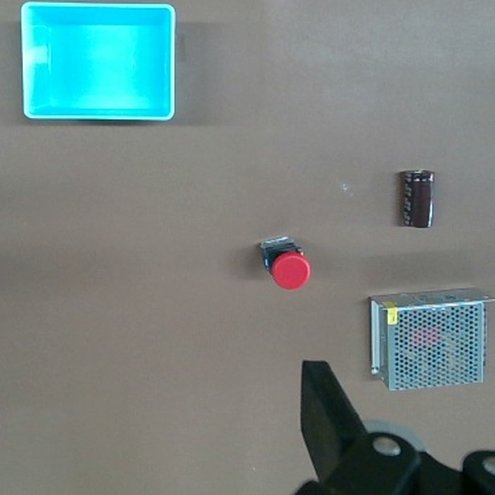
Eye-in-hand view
How deep is the red button relative to the fingertips, in the gripper's pointing direction? Report lengths in centimetres. Roughly is fine. Write numbers in words.
Answer:
thirty-five centimetres
How big is the sideways gap from the hand to the red button, and which way? Report lengths in centimetres. Roughly is fine. Write numbers in words.
Answer:
right: twelve centimetres
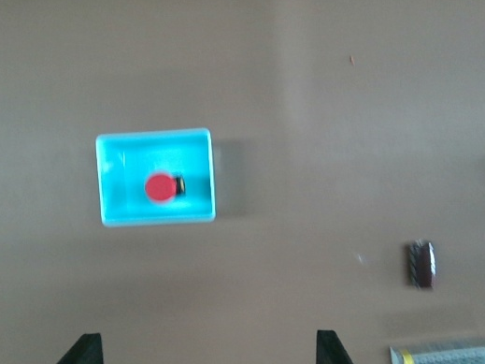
How deep is the red button relative to the fingertips, in the gripper's pointing direction? Report lengths in centimetres. Roughly is fine. Write numbers in words.
Answer:
twenty-eight centimetres
How big is the sideways gap from the hand to the red button, and which way? Report lengths in centimetres. Roughly is fine. Write numbers in words.
Answer:
left: eight centimetres
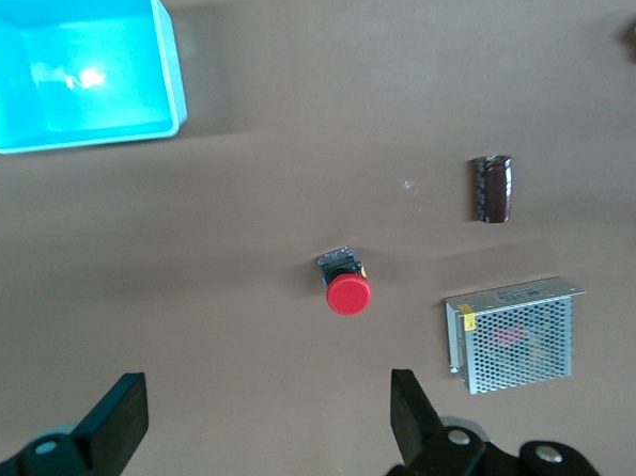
How deep is the red button relative to the fingertips, in the gripper's pointing direction? Report lengths in centimetres. Roughly is fine. Write numbers in words.
Answer:
nineteen centimetres
How big is the sideways gap from the hand to the red button, and which way? Report lengths in centimetres. Roughly is fine. Write numbers in words.
Answer:
right: six centimetres
